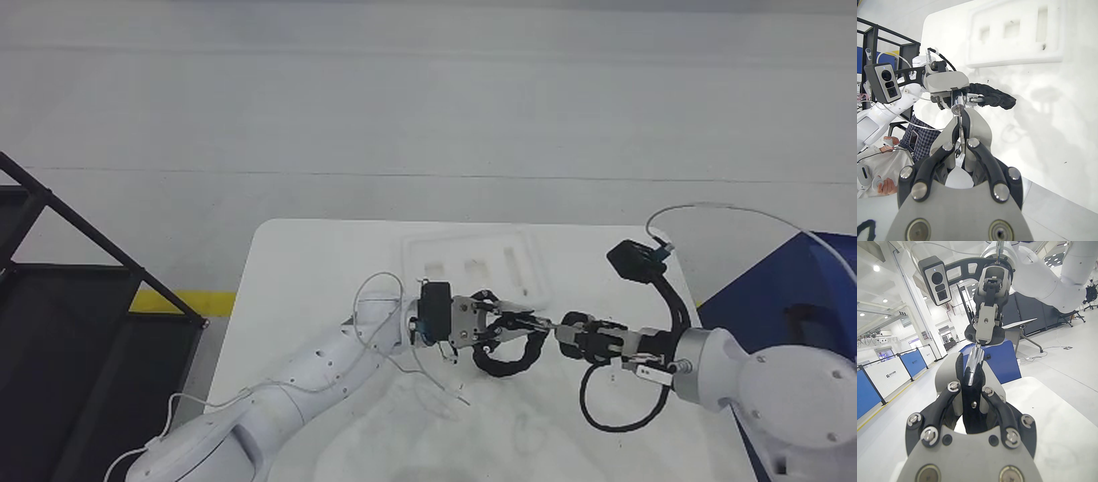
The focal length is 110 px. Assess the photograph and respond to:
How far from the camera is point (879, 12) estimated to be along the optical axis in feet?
6.575

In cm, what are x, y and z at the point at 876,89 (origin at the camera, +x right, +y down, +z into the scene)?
(-17.4, -5.3, 16.2)

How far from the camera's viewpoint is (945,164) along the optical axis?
78mm

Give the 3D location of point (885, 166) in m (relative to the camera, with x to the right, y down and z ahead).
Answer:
(-0.606, 0.308, 0.646)

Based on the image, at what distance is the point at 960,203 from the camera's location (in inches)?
2.17

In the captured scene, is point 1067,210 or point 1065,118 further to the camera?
point 1067,210

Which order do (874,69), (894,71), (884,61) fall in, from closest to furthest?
(874,69) → (894,71) → (884,61)

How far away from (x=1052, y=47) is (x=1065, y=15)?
0.288ft

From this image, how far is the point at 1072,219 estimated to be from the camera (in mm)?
865

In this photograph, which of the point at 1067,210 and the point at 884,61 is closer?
the point at 1067,210

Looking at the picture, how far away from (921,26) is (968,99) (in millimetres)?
1913

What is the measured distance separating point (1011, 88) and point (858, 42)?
469.0 centimetres

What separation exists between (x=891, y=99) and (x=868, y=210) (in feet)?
0.922

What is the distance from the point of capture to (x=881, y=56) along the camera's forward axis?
143.6 cm

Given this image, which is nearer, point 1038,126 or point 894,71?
point 894,71

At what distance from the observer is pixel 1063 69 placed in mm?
309

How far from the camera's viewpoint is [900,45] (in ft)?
3.256

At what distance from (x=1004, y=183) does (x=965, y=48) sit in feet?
1.665

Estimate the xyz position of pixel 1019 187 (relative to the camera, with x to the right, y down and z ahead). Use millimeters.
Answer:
(24, 39, 66)

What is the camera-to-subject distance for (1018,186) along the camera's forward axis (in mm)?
66

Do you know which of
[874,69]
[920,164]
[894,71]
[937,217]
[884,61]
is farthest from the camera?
[884,61]

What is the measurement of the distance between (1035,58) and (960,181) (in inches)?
19.27

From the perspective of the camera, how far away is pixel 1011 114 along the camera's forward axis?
0.393 meters
